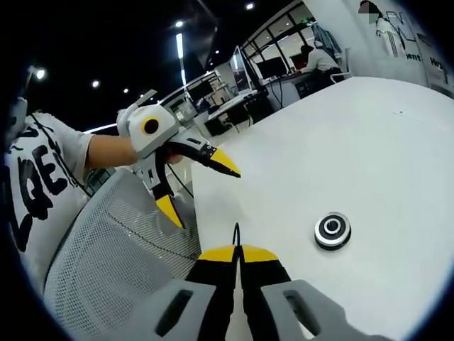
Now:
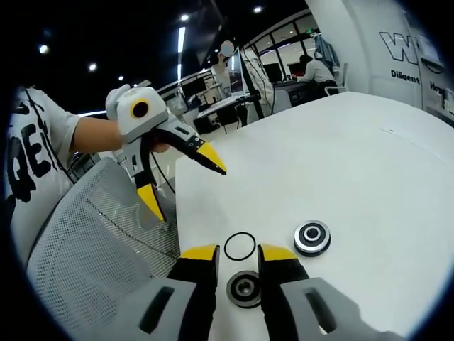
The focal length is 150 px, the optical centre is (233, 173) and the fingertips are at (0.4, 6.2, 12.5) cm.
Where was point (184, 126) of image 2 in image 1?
[195, 136]
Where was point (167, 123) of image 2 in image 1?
[179, 136]
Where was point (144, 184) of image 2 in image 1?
[161, 196]
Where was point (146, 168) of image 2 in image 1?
[162, 181]
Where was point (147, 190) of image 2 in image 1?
[165, 201]
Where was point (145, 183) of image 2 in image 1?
[162, 195]
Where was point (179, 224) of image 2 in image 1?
[199, 228]
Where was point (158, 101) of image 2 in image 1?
[167, 117]
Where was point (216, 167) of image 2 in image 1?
[230, 171]
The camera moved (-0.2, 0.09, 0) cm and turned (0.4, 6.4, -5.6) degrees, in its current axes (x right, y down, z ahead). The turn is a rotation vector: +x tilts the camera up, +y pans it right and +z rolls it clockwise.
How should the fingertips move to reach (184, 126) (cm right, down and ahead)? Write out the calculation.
In image 1: (195, 136)
Lens distortion: small
With the camera's turn undone = (195, 136) rotated by (-0.4, -6.4, 5.6) degrees = (181, 131)
Parallax in y = 131 - 126 = 5 px, too small to triangulate
Estimated depth ~ 20.4 cm
Right of the camera ~ -7.2 cm
Down from the camera ~ -7.0 cm
From the fingertips = (right, down, depth) - fingertips = (-7.2, -7.0, 20.4) - (0.4, 6.2, 12.5) = (-7.6, -13.2, 7.9) cm
Between the fingers? no
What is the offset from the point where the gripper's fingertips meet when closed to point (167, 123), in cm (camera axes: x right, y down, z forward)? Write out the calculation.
In image 1: (179, 136)
Lens distortion: too large to triangulate
Estimated depth ~ 20.0 cm
Right of the camera ~ -9.9 cm
Down from the camera ~ -7.5 cm
From the fingertips = (right, down, depth) - fingertips = (-9.9, -7.5, 20.0) - (0.4, 6.2, 12.5) = (-10.3, -13.7, 7.5) cm
Between the fingers? no
